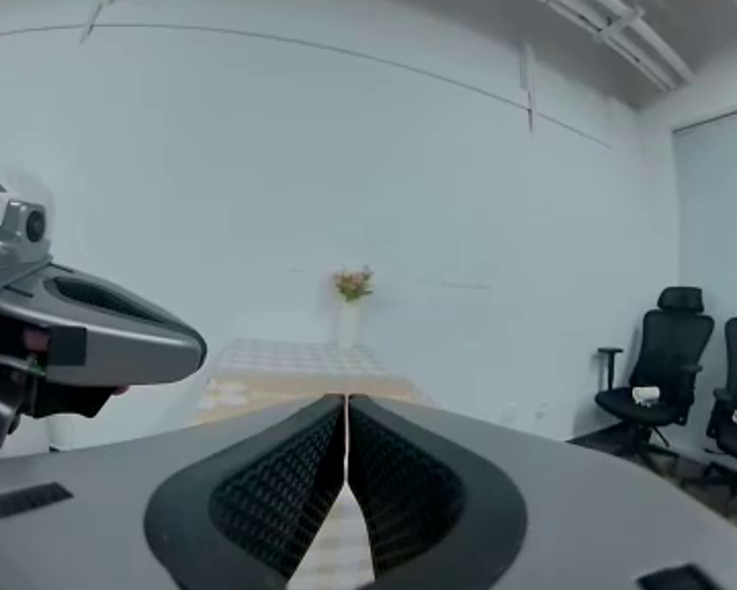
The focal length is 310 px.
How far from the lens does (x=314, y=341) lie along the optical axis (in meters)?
1.36

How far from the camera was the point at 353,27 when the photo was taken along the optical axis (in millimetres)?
1209

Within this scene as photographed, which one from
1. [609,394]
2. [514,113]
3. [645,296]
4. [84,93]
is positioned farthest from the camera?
[645,296]

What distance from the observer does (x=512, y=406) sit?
1770 millimetres

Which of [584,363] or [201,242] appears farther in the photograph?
[584,363]

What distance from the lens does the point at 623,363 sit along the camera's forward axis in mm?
2123

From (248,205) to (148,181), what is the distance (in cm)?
44.8

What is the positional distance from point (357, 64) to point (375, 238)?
2.855 ft

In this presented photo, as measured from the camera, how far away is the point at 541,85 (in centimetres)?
159.6

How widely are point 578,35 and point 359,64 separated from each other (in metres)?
2.04

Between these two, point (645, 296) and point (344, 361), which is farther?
point (645, 296)

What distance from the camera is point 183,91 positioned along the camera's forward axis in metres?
1.04

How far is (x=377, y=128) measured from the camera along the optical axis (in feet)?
4.33

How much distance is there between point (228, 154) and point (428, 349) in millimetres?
1297

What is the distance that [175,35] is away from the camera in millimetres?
971

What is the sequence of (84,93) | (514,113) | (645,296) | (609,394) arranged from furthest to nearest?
(645,296) > (609,394) > (514,113) > (84,93)

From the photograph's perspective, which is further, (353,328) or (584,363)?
(584,363)

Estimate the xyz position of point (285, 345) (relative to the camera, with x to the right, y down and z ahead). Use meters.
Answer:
(-0.341, 0.213, 1.272)

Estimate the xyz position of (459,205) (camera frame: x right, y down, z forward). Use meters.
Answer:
(0.468, -0.444, 1.498)

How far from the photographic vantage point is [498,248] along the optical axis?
1600mm

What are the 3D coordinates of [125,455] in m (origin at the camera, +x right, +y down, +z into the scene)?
(-0.055, 0.040, 0.059)

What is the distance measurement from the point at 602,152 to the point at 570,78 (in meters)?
0.60

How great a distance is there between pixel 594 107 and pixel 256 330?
2720mm
